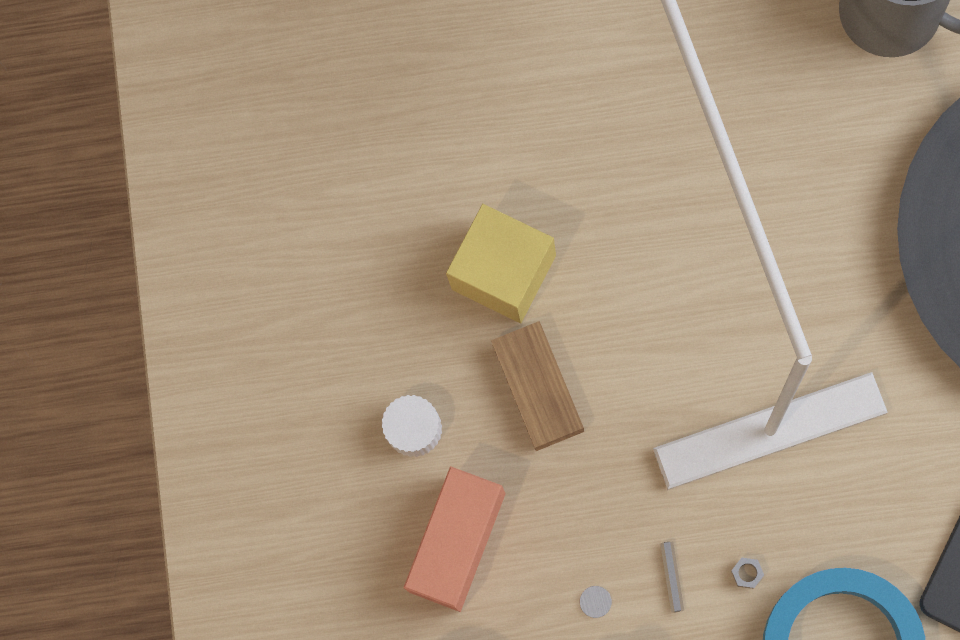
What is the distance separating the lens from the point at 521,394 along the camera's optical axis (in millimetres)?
1450

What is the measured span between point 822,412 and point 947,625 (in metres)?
0.166

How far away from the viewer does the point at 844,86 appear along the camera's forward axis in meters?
1.499

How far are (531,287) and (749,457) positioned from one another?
0.623 ft

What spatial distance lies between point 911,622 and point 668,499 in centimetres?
18.3

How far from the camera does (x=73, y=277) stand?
91.59 inches

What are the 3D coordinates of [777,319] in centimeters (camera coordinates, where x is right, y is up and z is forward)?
(20.8, 0.0, 146.9)

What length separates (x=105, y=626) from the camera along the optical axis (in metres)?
2.247

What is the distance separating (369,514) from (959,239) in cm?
45.4

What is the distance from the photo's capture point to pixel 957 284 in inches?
57.30

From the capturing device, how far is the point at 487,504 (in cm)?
140.6

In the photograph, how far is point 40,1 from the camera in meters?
2.394

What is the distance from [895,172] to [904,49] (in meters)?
0.088

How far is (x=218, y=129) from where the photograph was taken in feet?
4.997

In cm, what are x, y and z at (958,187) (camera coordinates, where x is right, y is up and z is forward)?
(33.5, 9.3, 146.9)

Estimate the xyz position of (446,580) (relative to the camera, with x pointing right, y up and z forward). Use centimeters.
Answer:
(-2.2, -17.4, 139.8)

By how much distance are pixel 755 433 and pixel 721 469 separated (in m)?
0.034

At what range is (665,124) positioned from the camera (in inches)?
59.13
